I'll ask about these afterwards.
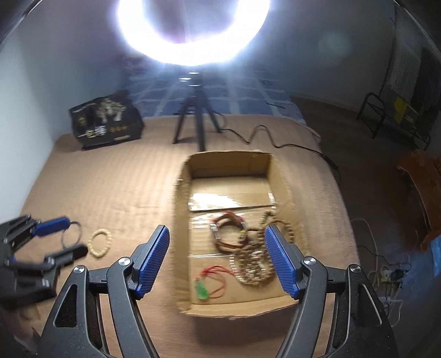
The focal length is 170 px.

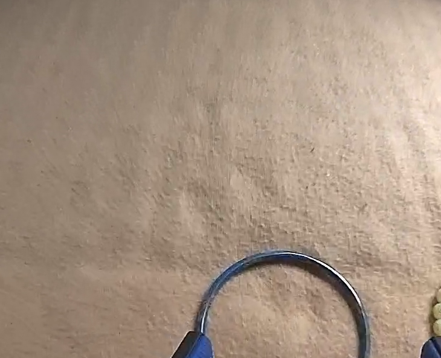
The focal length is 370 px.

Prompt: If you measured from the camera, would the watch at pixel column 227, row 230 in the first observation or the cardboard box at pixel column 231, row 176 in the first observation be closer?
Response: the watch

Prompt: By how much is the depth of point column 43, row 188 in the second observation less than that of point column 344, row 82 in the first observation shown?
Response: 38in

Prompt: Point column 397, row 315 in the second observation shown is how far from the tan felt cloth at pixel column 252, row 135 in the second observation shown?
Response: about 4in

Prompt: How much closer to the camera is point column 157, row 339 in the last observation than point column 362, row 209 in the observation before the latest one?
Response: 20in

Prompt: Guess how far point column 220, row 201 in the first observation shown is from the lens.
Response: about 12in

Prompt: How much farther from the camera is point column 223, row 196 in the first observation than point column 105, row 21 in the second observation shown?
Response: 3in

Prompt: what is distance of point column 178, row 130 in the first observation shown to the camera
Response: about 16in

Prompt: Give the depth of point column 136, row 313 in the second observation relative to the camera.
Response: about 5in

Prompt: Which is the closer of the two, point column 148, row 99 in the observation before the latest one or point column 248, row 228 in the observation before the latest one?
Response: point column 248, row 228 in the observation before the latest one

